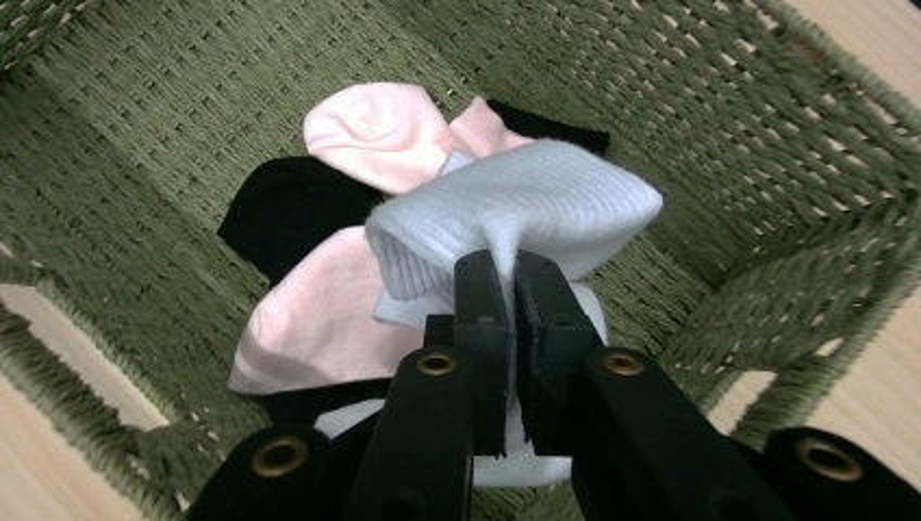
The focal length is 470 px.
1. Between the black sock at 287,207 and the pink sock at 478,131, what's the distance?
I'd say 10.9 centimeters.
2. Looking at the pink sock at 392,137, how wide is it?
My estimate is 7.4 centimeters.
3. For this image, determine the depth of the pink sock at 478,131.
Roughly 24.7 centimeters.
